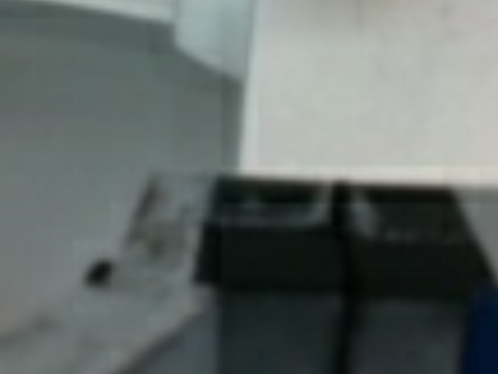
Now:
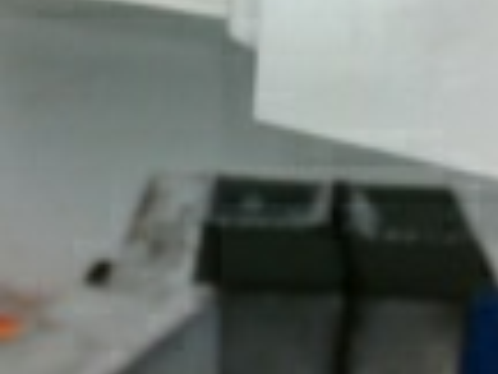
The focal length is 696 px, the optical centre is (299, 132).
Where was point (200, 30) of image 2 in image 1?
[142, 33]
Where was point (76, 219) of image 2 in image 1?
out of view
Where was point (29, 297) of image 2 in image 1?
out of view
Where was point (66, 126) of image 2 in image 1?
out of view
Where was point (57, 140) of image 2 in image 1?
out of view
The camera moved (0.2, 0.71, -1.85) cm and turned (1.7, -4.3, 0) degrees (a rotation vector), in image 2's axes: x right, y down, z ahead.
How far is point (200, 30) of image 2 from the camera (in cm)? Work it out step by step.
In image 1: (142, 33)
Lens distortion: small
With the camera's turn undone = (142, 33) rotated by (-1.7, 4.3, 0) degrees = (197, 55)
Disparity in y = 55 - 30 = 25 px
Pixels from centre = 55 - 132 = -77 px
Depth = (focal length * move down - pixels from centre * move ahead) / disparity = (696 * 0.71 - (-77) * (-1.85)) / 25 = (494.16 - 142.45) / 25 = 351.71 / 25 = 14.1 cm
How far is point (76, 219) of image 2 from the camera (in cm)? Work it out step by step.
In image 1: out of view, so can't triangulate
Estimated depth ≈ 15.8 cm
